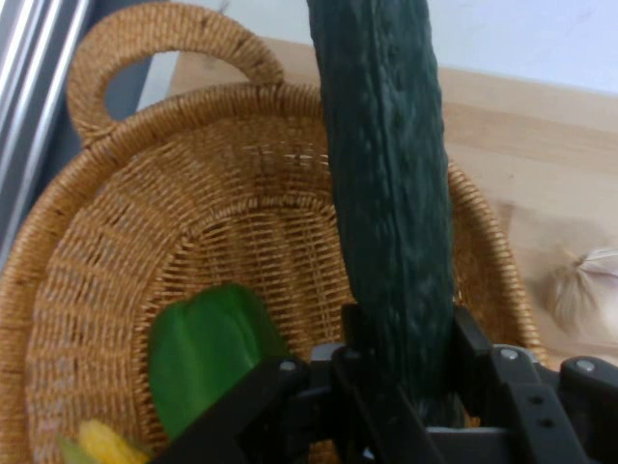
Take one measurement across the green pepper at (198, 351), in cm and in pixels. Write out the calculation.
Actual size ~ 7.0 cm
Edge pixels: (149, 388), (264, 304)
Size in the image = sqrt((264 - 149)**2 + (388 - 304)**2) = 142 px
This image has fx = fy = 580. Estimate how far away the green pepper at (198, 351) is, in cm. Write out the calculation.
Depth = focal length * actual size / size in the image = 580 * 7.0 / 142 = 28.6 cm
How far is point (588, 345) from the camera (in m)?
0.296
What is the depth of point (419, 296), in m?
0.153
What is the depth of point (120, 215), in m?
0.317
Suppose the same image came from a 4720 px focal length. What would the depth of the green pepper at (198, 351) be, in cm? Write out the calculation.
Depth = focal length * actual size / size in the image = 4720 * 7.0 / 142 = 232.7 cm
